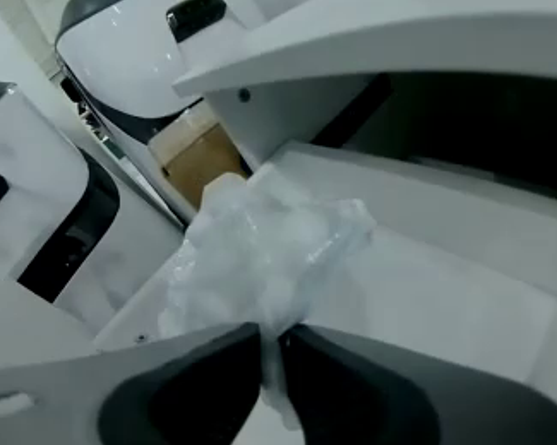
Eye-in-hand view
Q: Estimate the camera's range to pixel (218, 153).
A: Maybe 37.7 cm.
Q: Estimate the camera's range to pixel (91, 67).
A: Maybe 49.9 cm.
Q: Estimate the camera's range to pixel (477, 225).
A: Maybe 14.7 cm.
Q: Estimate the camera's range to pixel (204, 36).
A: Maybe 53.6 cm.
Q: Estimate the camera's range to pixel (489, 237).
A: Maybe 14.1 cm.
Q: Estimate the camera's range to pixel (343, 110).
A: Maybe 35.5 cm.
